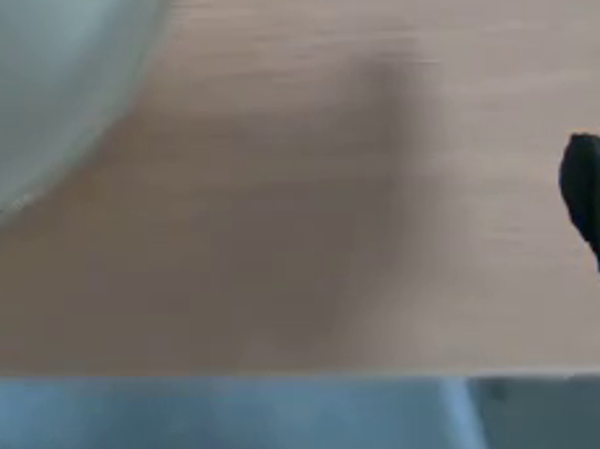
How much distance separates the camera from the spot at pixel (159, 447), in centimetres? Leave out the unit. 87.7
How much distance separates the camera from the spot at pixel (372, 177), in centimetres? Leave out the unit. 17.2
I want to know how far the spot at pixel (180, 432) is from the camera. Measure in centimetres. Leave out the unit. 88.1
what depth is the spot at pixel (42, 445) at
Measure in centimetres. Leave out the unit. 87.6
